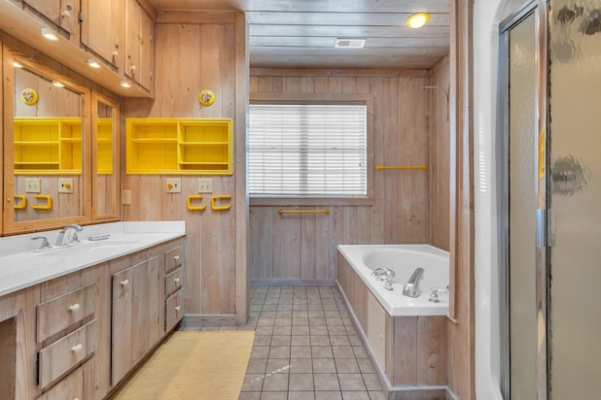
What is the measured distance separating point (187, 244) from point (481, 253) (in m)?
2.12

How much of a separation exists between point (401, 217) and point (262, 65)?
2.40 metres

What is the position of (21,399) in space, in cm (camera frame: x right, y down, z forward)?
(-96, 69, 103)

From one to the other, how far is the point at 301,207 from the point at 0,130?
2585mm

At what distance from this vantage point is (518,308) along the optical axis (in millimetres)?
1119

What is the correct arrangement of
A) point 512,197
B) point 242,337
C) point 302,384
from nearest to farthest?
point 512,197, point 302,384, point 242,337

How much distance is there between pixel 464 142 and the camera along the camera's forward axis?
1371mm

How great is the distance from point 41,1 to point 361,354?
8.64 feet

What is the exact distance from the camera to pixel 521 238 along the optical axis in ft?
3.63

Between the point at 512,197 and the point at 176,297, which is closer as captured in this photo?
the point at 512,197

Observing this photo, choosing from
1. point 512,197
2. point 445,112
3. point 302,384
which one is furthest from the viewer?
point 445,112

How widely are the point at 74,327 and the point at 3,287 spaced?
0.41 meters

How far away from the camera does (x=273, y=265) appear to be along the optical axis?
3534 millimetres

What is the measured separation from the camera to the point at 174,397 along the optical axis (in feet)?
5.35

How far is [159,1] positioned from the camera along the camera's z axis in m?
2.33

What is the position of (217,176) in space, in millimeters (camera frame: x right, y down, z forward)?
(-702, -202, 2519)

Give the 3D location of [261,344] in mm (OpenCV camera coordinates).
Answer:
(-289, 1061, 2199)

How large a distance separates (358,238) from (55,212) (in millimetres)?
2787

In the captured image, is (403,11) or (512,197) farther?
(403,11)

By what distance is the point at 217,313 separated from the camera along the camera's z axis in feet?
8.25

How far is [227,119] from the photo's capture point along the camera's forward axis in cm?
250

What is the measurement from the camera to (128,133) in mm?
2468
